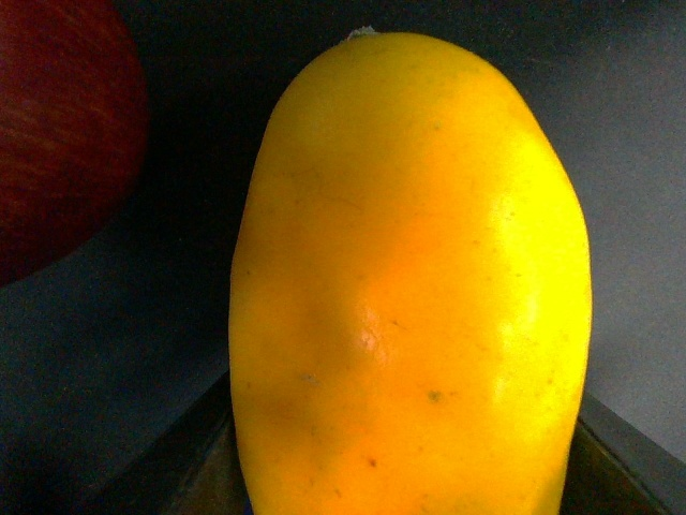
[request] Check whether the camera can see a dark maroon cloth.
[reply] No.
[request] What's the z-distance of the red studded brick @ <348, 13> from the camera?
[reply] I can't spot any red studded brick.
